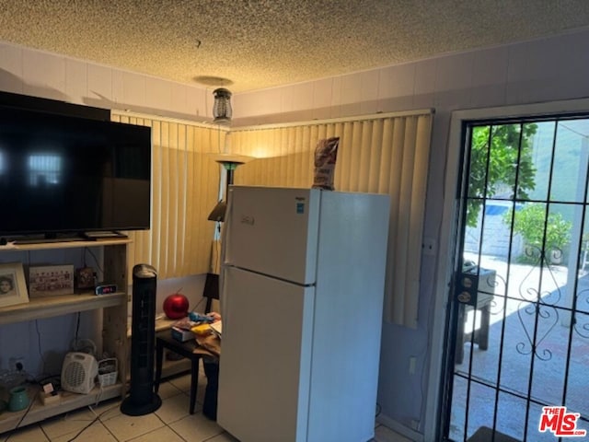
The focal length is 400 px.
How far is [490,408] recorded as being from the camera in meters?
2.45

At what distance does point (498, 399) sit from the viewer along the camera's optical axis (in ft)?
7.88

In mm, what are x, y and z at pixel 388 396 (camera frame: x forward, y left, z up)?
(2738, -641, -1191)

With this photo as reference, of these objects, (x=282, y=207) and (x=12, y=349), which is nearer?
(x=282, y=207)

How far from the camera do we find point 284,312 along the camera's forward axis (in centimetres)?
213

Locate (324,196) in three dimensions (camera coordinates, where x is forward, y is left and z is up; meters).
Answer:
(2.07, -0.15, 0.13)

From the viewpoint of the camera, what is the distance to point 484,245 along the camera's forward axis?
239 centimetres

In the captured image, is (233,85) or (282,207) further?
(233,85)

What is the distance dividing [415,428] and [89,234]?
2.51 metres

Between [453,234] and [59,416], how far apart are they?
9.10ft

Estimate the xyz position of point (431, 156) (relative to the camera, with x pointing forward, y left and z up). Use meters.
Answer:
(2.48, -0.84, 0.40)

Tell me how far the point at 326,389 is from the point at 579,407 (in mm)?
1330

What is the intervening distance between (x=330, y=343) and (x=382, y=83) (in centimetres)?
173

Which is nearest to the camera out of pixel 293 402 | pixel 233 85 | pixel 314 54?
pixel 293 402

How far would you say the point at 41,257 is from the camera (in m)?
2.80

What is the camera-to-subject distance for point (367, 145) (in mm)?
2725

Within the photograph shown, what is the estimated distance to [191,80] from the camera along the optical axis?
11.0ft

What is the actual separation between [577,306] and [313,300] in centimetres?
135

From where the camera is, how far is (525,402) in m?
2.30

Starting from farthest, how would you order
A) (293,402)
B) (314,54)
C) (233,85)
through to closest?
1. (233,85)
2. (314,54)
3. (293,402)

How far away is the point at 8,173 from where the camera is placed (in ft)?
7.49

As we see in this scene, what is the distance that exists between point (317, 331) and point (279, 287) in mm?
308

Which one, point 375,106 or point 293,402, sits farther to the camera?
point 375,106
